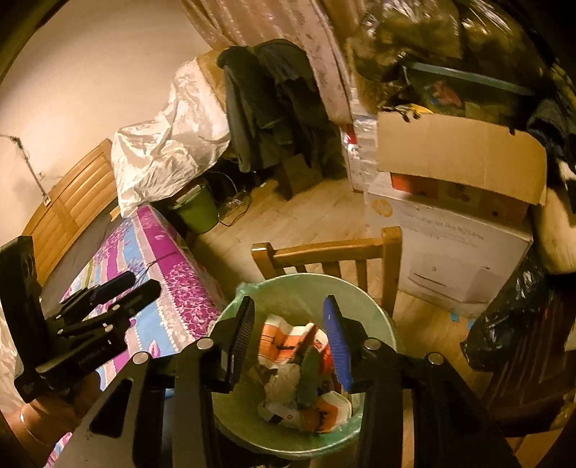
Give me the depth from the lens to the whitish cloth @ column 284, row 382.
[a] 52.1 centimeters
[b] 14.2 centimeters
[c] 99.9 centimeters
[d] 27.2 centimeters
d
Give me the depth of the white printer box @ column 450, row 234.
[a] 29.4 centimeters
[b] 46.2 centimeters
b
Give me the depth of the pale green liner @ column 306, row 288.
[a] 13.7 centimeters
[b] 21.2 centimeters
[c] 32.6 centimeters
c
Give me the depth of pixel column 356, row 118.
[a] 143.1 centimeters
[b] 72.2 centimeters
b
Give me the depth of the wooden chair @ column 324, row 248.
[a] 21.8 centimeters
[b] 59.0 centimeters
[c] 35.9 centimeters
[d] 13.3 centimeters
c
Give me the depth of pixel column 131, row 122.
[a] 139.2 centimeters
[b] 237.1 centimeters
a
